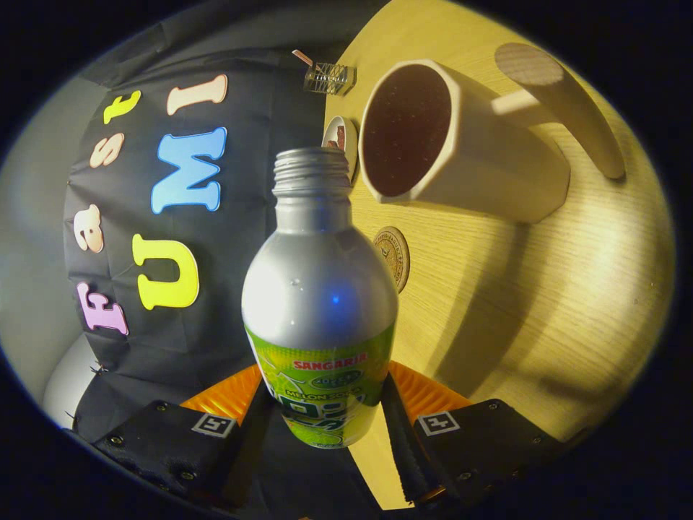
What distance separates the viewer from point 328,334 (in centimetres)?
7.3

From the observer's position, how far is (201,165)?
2.078ft

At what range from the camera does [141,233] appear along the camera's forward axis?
0.634m

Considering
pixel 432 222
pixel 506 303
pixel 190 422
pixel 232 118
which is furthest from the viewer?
pixel 232 118

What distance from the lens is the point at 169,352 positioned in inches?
29.20

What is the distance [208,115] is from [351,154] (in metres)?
0.658

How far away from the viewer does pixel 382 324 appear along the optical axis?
8.4 cm

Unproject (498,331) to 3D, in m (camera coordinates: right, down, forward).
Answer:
(0.132, 0.068, 0.164)

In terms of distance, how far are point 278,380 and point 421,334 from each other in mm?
220

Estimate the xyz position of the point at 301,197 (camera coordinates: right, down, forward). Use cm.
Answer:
(-1.5, -2.5, 7.8)

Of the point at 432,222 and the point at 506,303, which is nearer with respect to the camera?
the point at 506,303

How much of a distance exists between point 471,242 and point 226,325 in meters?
0.859

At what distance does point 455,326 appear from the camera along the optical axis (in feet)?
0.703

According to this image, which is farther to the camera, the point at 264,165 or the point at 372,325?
the point at 264,165

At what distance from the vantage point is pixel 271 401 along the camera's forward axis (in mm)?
105

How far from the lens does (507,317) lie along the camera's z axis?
156 millimetres

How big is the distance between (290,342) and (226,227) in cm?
74.8
